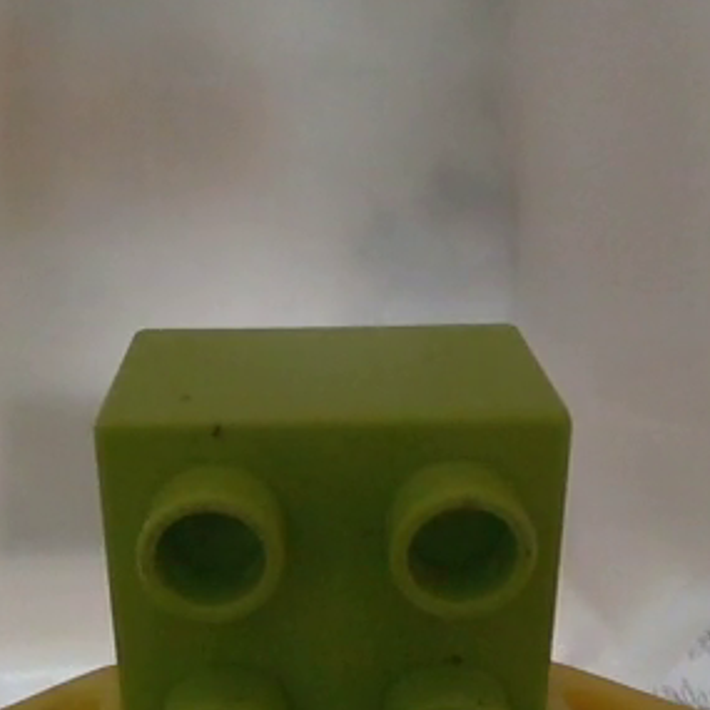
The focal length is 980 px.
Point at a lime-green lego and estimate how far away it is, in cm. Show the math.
Location: (335, 501)
Opposite edges: (118, 635), (549, 635)
Apparent size = 549 - 118 = 431 px
True size ≈ 3.1 cm
Distance = focal length · true size / apparent size = 980 · 3.1 / 431 = 7.0 cm
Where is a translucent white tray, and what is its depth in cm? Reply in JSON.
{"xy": [36, 53], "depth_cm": 18.3}
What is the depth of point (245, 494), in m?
0.064
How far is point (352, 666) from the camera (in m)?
0.071
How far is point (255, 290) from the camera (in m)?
0.187
